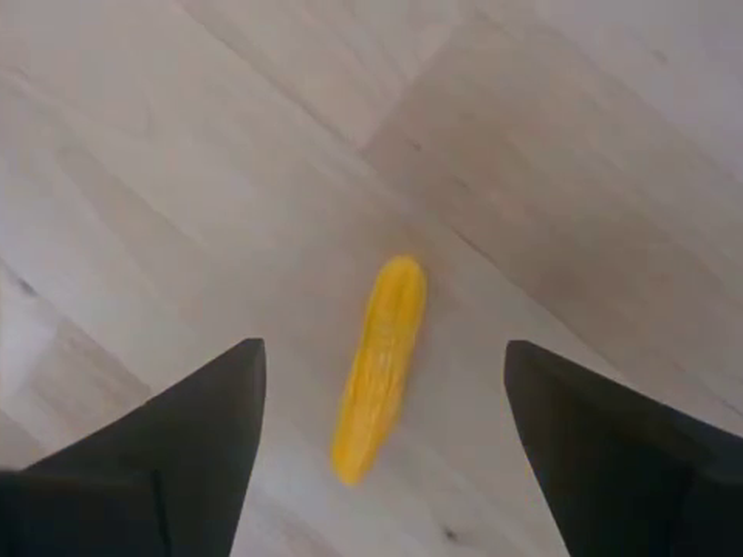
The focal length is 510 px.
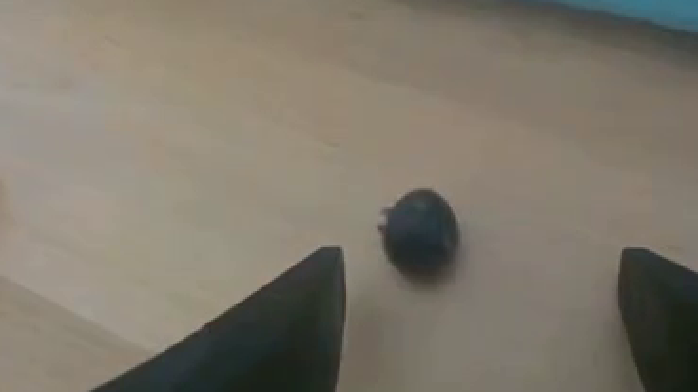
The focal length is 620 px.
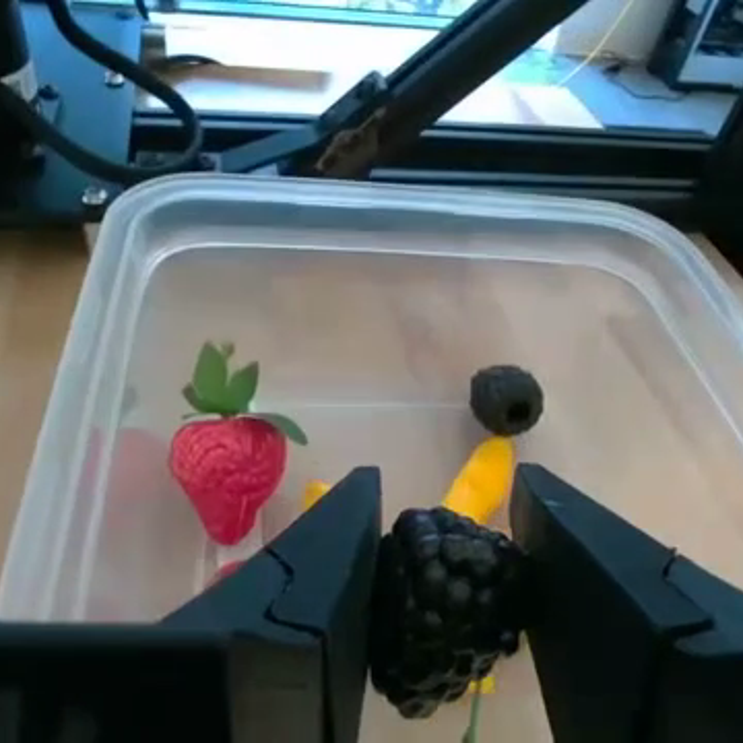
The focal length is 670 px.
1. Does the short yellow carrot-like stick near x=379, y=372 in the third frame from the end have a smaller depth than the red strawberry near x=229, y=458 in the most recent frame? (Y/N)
Y
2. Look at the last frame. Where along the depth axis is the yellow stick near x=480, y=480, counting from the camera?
approximately 19.7 cm
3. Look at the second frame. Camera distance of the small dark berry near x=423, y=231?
approximately 11.6 cm
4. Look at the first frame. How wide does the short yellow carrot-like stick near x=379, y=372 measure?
approximately 1.3 cm
